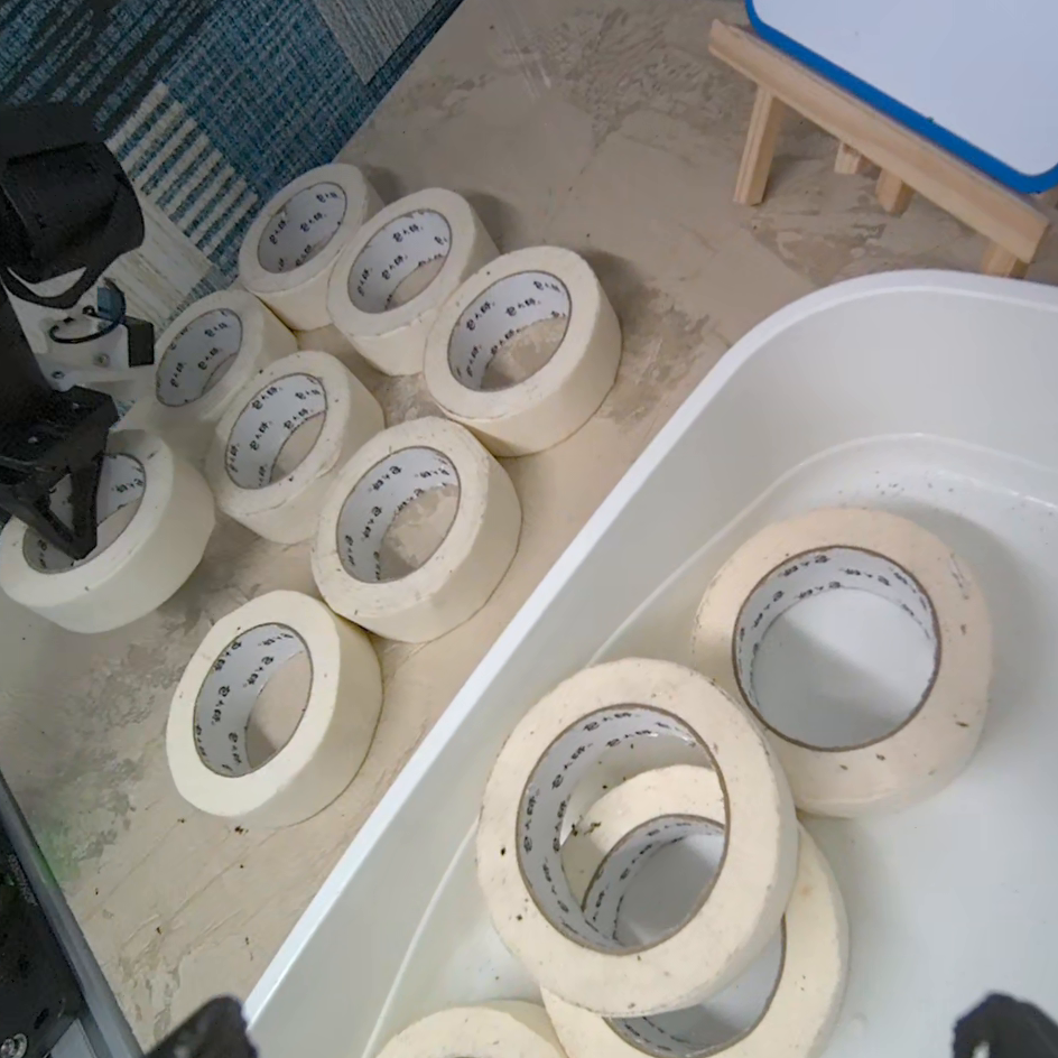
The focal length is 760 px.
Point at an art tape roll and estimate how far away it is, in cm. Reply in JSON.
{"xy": [834, 549], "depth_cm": 32.2}
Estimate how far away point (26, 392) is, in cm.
40.6
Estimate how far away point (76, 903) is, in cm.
44.9
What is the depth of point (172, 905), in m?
0.425
